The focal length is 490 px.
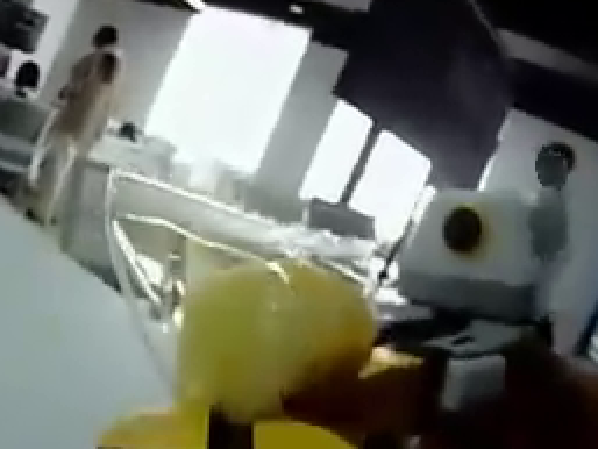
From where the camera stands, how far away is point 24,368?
53.8 centimetres

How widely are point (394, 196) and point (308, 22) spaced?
1.896 metres

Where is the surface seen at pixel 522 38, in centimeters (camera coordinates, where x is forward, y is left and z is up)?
(291.1, -154.2, 119.1)

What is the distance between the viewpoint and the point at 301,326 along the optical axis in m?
0.133

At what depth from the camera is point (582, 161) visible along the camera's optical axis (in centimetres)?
338.0

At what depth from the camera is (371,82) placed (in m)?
0.773

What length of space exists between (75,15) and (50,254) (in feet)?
16.574

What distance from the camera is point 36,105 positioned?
2.480m

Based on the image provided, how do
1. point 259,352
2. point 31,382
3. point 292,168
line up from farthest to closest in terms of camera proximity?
1. point 292,168
2. point 31,382
3. point 259,352

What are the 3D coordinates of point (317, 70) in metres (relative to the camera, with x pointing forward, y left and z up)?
(4.334, -0.188, 1.383)

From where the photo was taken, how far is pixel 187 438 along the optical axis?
9.7 cm

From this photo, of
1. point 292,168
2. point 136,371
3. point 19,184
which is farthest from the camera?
point 292,168

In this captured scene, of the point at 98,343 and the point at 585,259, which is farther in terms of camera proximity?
the point at 585,259

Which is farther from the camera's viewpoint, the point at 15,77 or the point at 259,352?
the point at 15,77

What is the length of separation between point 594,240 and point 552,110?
1.063m

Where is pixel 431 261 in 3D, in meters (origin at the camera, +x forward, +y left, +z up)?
(0.271, -0.075, -0.022)

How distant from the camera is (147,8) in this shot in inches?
188.94

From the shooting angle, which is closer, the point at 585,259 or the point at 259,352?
the point at 259,352

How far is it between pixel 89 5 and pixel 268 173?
10.008ft

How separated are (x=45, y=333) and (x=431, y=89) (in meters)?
0.779

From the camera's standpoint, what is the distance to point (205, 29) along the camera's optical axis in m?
4.625

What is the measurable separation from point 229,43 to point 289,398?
4837 millimetres

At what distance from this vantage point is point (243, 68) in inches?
177.62
